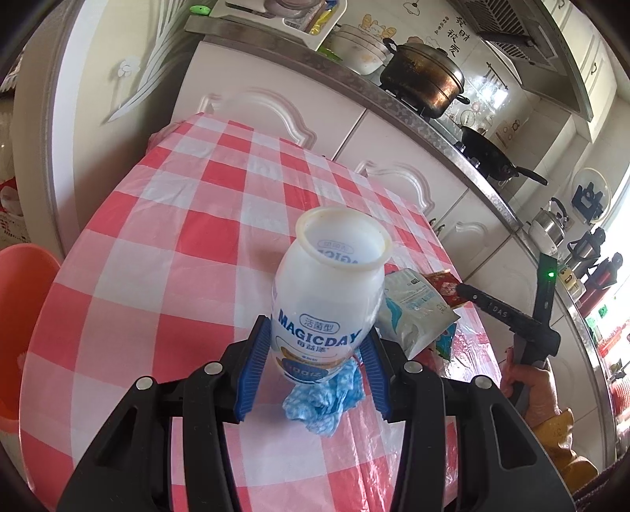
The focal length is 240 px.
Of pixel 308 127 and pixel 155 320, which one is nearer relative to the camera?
pixel 155 320

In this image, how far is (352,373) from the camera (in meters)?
0.14

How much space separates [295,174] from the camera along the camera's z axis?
1.215 ft

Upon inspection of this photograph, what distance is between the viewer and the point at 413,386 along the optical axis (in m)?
0.07

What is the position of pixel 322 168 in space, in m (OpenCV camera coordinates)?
(0.012, -0.179, 0.450)

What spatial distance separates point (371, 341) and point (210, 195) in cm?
22.6

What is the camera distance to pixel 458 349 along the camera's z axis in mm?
284

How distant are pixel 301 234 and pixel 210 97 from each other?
516 mm

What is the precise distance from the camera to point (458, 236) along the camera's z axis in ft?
2.53

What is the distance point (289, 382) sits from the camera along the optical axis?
6.13 inches

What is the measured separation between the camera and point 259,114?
44.5 cm

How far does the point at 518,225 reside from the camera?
72.2 centimetres

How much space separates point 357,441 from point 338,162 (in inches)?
21.85

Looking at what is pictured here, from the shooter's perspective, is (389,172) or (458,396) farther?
(389,172)

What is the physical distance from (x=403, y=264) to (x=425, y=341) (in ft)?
0.57

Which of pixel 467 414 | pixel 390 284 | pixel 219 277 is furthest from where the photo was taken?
pixel 390 284

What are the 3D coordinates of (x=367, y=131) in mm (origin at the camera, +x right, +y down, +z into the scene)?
(118, -299, 499)

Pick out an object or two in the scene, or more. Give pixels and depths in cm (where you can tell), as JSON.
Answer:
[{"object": "pale grey pouch", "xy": [417, 311], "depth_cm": 22.6}, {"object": "table", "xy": [165, 252], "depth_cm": 17.0}, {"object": "white drink bottle", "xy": [327, 299], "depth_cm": 8.0}, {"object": "red snack wrapper", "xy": [445, 282]}, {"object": "crumpled blue-and-white cloth", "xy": [325, 398], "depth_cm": 12.2}]
